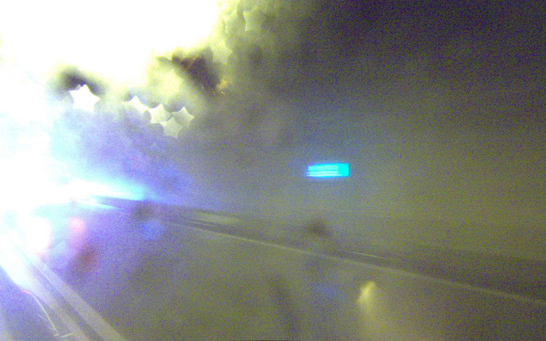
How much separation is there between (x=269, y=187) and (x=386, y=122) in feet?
11.7

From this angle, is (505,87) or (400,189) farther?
(400,189)

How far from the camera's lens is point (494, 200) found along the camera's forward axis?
4.73m

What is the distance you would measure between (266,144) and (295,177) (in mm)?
1389

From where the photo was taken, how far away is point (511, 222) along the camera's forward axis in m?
4.54

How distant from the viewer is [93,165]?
62.4 ft

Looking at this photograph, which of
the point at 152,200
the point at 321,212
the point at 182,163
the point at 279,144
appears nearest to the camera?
the point at 321,212

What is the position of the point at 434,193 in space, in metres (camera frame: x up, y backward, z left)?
(-0.45, -5.32, -3.10)

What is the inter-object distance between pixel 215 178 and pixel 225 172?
576 mm

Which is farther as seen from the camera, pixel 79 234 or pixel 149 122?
pixel 149 122

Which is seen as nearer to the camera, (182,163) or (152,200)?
(182,163)

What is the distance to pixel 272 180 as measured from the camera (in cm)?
804

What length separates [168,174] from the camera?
1198 centimetres

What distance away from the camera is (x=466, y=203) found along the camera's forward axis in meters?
4.97

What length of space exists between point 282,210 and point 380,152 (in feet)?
9.81

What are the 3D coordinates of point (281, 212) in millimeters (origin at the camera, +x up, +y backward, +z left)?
(-1105, -7585, -355)

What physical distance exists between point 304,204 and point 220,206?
11.3ft

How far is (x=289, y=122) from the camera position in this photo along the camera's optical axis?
7.58 m

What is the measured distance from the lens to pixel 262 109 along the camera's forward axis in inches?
319

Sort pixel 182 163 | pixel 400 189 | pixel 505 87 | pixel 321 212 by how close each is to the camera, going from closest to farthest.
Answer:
pixel 505 87 < pixel 400 189 < pixel 321 212 < pixel 182 163

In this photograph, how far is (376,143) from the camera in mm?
6081

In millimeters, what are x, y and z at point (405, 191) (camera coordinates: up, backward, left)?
(-434, -5636, -2709)

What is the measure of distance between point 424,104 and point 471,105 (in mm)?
756
